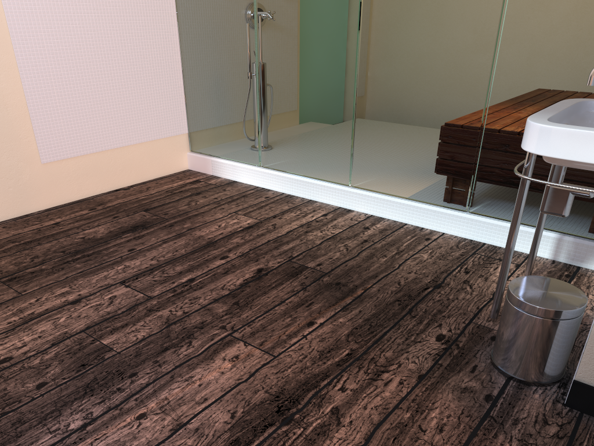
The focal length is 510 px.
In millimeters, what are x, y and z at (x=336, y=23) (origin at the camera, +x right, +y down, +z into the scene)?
(205, -1132, 2646)

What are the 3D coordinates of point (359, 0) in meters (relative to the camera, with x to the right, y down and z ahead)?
(0.31, -1.20, 2.53)

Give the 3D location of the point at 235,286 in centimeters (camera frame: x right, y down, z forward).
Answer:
(-25, 18, 213)

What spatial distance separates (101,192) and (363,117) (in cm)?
169

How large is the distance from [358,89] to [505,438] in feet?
6.16

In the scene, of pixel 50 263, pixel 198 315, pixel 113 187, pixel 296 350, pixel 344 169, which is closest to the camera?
pixel 296 350

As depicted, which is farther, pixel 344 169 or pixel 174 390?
pixel 344 169

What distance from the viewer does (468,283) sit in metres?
2.16

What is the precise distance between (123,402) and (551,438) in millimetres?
1202

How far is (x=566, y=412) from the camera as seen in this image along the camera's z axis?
1.48 meters

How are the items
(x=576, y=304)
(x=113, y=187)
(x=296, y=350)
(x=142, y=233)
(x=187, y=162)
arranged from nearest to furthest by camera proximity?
1. (x=576, y=304)
2. (x=296, y=350)
3. (x=142, y=233)
4. (x=113, y=187)
5. (x=187, y=162)

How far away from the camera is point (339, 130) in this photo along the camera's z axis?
2.85 meters

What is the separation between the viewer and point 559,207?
5.71 ft

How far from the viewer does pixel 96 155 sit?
3.12 metres

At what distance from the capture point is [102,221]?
9.14 ft

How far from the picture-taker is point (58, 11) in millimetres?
2724

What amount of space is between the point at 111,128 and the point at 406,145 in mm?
1782

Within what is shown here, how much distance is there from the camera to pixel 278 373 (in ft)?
5.34

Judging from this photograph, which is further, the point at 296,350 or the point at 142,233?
the point at 142,233

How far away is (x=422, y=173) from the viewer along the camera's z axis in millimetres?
2640

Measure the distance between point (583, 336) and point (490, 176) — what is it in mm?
895

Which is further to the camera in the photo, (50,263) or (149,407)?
(50,263)

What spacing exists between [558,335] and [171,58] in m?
2.86
